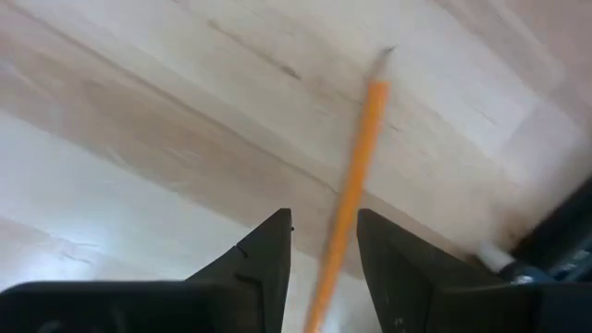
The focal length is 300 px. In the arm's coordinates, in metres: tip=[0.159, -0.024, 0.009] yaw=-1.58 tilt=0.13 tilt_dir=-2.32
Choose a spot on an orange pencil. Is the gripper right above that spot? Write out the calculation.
Orange pencil: pixel (351, 200)
Where the gripper would land: (314, 186)
Gap right in the image ≈ 0.017 m
Gap up in the image ≈ -0.008 m
Image right, in the arm's axes = (cos(yaw), sin(yaw)) = (cos(-1.58), sin(-1.58)) = (-0.009, -1.000)
Image up, in the arm's axes = (-sin(yaw), cos(yaw)) = (1.000, -0.009)
Move = gap right × image right + gap up × image up = 0.017 × (-0.009, -1.000) + (-0.008) × (1.000, -0.009) = (-0.008, -0.017) m
Goal = tip + move = (0.159, -0.024) + (-0.008, -0.017) = (0.151, -0.041) m
Length of the move = √((-0.008)² + (-0.017)²) = 0.019 m
Lined up (within 0.02 m)? 0.019 < 0.02, so yes
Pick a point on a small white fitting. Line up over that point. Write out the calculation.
Small white fitting: pixel (496, 254)
Where the gripper would land: (314, 186)
Gap right in the image ≈ 0.097 m
Gap up in the image ≈ -0.043 m
Image right, in the arm's axes = (cos(yaw), sin(yaw)) = (cos(-1.58), sin(-1.58)) = (-0.009, -1.000)
Image up, in the arm's axes = (-sin(yaw), cos(yaw)) = (1.000, -0.009)
Move = gap right × image right + gap up × image up = 0.097 × (-0.009, -1.000) + (-0.043) × (1.000, -0.009) = (-0.044, -0.097) m
Goal = tip + move = (0.159, -0.024) + (-0.044, -0.097) = (0.115, -0.121) m
Length of the move = √((-0.044)² + (-0.097)²) = 0.107 m
Lined up before moving (within 0.02 m)? 0.107 ≥ 0.02, so no
